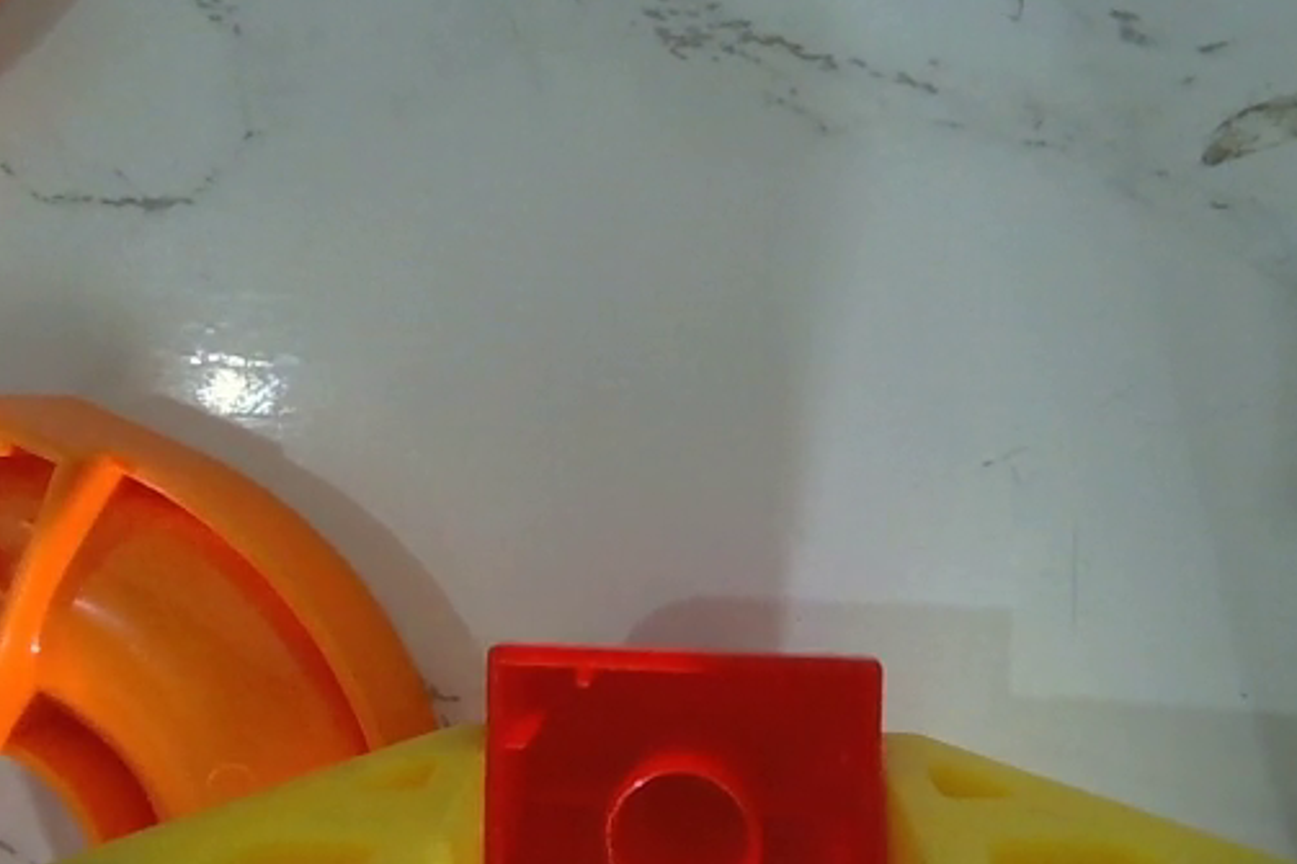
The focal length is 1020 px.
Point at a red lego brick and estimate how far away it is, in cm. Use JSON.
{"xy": [684, 803], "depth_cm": 8.2}
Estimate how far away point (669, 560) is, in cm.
10.4
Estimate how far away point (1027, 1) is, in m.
0.100
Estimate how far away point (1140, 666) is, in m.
0.099
